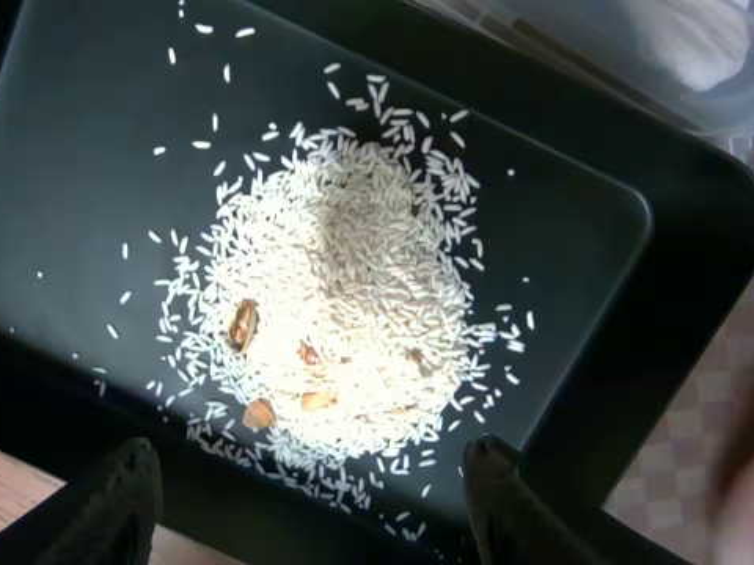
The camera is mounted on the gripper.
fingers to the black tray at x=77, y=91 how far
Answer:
169 millimeters
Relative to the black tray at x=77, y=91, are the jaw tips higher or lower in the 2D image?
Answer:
lower
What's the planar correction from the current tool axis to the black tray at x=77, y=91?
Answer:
87 millimeters to the left, then 53 millimeters up
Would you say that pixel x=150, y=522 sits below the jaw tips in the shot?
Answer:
yes
